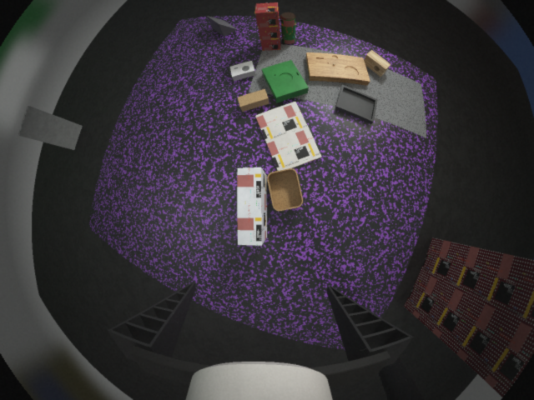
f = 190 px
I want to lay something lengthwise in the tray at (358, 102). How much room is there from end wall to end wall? 11.6 cm
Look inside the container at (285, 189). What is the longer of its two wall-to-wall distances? 10.0 cm
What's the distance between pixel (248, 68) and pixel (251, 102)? 16.9 cm
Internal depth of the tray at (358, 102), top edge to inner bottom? 1.3 cm
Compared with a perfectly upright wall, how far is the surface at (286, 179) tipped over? 90 deg
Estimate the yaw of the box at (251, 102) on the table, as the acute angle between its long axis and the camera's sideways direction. 16 deg
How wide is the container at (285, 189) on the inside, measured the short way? 7.6 cm
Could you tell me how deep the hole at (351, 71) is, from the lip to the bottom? 0.4 cm
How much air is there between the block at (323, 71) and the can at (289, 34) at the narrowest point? 8.8 cm
